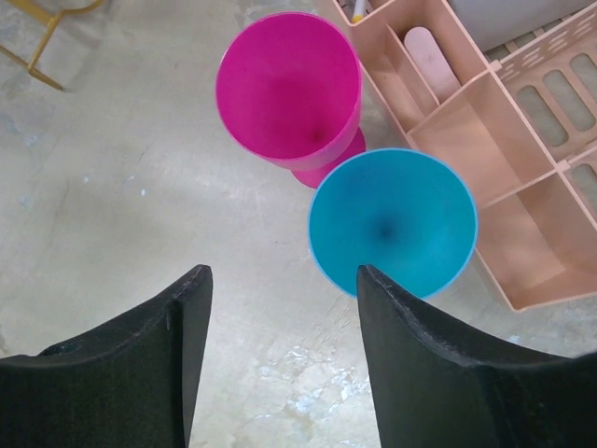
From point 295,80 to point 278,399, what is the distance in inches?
11.20

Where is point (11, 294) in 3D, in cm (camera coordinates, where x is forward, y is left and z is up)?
(44.4, 32.4, -8.0)

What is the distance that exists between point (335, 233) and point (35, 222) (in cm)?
36.7

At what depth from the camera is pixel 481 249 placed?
1.148 feet

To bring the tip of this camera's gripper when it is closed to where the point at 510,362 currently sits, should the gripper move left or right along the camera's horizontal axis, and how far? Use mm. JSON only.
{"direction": "right", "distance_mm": 37}

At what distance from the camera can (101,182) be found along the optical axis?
42.9cm

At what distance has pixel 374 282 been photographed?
0.12 meters

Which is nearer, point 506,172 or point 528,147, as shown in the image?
point 528,147

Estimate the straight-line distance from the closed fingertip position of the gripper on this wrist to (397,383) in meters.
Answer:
0.07

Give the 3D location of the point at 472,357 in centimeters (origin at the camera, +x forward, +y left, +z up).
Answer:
(6.6, -2.8, -2.2)

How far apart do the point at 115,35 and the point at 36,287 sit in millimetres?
289

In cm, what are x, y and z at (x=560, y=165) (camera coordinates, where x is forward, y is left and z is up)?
(26.5, -16.9, 3.8)

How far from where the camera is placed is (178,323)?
100mm

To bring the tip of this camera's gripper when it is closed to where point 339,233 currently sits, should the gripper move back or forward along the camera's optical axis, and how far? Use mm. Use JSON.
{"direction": "forward", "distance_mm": 112}

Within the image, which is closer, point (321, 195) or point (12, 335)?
point (321, 195)

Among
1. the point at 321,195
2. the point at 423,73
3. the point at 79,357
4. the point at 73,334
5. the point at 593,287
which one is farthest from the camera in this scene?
the point at 73,334

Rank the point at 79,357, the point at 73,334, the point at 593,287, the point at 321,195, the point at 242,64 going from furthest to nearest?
the point at 73,334 > the point at 593,287 > the point at 242,64 > the point at 321,195 > the point at 79,357

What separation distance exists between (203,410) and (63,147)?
31.9cm

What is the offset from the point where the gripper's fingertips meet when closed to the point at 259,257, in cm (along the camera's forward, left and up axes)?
(24.2, 3.2, -1.4)

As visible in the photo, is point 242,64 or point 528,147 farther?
point 528,147

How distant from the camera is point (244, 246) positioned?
395 millimetres

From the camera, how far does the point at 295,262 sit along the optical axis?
0.39 m

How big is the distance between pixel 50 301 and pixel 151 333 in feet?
1.41

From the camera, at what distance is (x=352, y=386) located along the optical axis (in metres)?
0.37

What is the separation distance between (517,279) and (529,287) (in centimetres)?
1.1

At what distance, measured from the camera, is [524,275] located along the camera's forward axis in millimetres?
344

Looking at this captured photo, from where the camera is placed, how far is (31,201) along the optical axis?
445 millimetres
